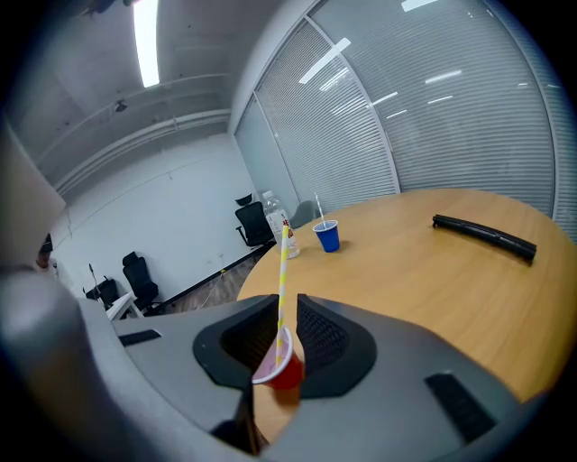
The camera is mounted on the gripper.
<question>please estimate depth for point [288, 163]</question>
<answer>Estimated at 154.2 cm.</answer>
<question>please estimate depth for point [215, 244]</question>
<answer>Estimated at 243.0 cm.</answer>
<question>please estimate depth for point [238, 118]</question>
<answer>Estimated at 184.2 cm.</answer>
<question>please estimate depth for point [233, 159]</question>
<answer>Estimated at 246.7 cm.</answer>
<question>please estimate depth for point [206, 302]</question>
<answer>Estimated at 166.0 cm.</answer>
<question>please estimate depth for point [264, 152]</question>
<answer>Estimated at 180.5 cm.</answer>
